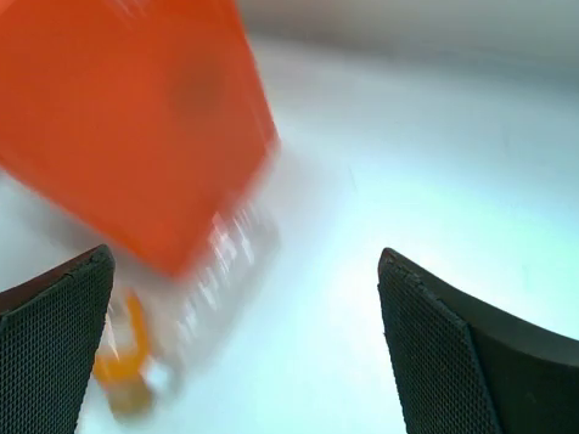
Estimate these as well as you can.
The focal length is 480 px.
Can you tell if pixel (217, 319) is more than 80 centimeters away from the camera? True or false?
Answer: False
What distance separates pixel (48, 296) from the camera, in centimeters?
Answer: About 10.3 centimeters
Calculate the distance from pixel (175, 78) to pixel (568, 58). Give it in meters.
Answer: About 0.445 meters
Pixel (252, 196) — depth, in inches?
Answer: About 22.6 inches
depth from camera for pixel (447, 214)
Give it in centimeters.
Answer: About 51.0 centimeters
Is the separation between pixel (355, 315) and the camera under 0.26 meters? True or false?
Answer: False
